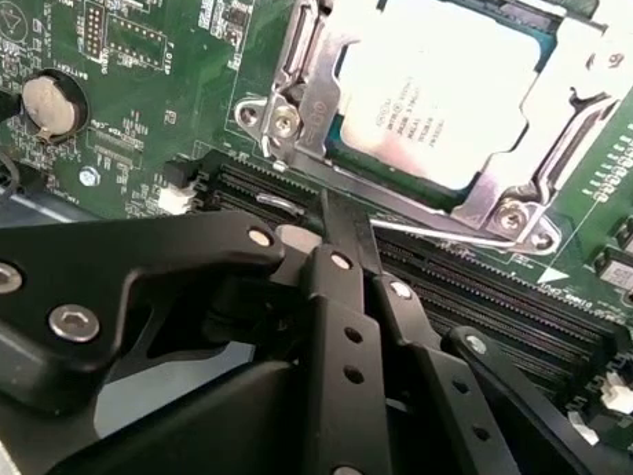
What's the z-distance of the cpu @ x=442, y=86 from the camera (inches)? Leave out the unit. Answer: 5.5
What's the z-distance of the metal-framed socket @ x=311, y=36 from the camera (inches)? Leave out the unit. Answer: 5.7
What's the z-distance of the surface at x=355, y=455 from the camera (inches)? Leave out the unit. Answer: 2.7
What's the z-distance of the surface at x=197, y=351 from the camera (inches)? Leave out the unit. Answer: 4.4
What's the z-distance of the surface at x=150, y=120 from the camera (inches)? Leave out the unit. Answer: 7.0
What's the z-distance of the surface at x=606, y=22 from the camera (inches)? Leave out the unit. Answer: 5.1
In three-dimensional space, how far apart are the cpu @ x=442, y=86 and the metal-framed socket @ x=311, y=36 (inches)? Leave out the unit. Answer: 1.4
Compute the norm of the vector from the surface at x=231, y=11 to the surface at x=548, y=79. Use inches. Leave out the unit. Answer: 3.4
